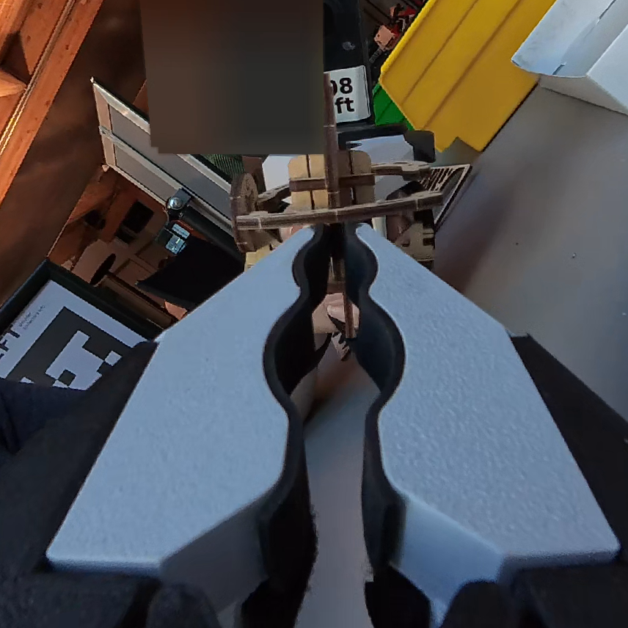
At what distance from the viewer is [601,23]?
0.39m

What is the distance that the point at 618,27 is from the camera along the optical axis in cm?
35.0

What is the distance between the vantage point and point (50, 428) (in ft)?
0.27

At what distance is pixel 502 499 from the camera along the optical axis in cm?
7.1

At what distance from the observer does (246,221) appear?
0.513 feet

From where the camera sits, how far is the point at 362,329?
0.359 feet

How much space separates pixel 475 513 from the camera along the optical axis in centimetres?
6.9

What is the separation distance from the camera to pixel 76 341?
89.9 cm
